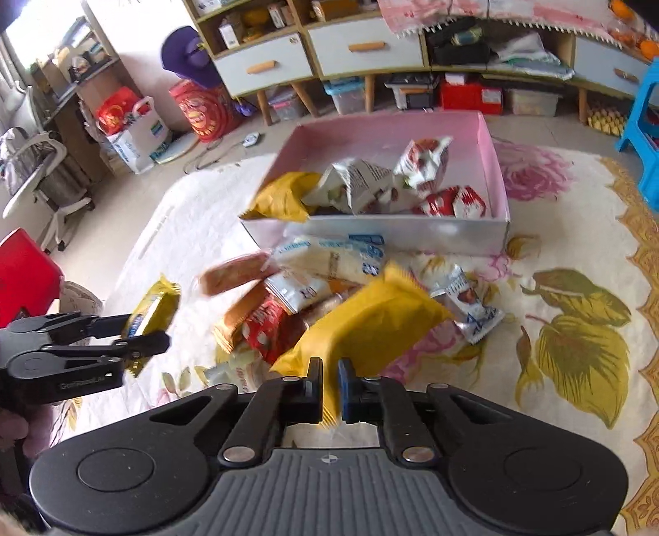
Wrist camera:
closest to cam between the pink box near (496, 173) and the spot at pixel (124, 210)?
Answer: the pink box near (496, 173)
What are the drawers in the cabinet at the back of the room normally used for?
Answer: Storing things
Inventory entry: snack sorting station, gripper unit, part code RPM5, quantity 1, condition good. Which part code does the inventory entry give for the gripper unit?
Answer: RPM5
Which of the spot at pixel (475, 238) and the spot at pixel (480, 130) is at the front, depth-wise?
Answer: the spot at pixel (475, 238)
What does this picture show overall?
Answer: Black robotic grippers are at a table with a floral cloth, where wrapped snacks lie in front of and inside an open box, with a cluttered room behind.
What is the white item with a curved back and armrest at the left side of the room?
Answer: It is a chair.
